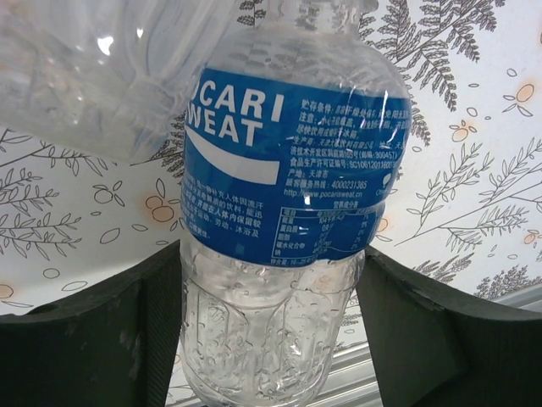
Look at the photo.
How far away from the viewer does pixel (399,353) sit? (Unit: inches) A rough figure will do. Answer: 4 in from the camera.
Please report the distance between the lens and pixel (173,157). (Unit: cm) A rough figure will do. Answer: 13 cm.
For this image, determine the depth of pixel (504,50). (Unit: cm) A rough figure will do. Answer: Looks like 14 cm.
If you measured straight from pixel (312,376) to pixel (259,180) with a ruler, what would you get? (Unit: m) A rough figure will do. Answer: Looks like 0.09 m.
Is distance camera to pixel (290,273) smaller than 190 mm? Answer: Yes
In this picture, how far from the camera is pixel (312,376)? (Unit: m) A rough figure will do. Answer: The depth is 0.13 m.
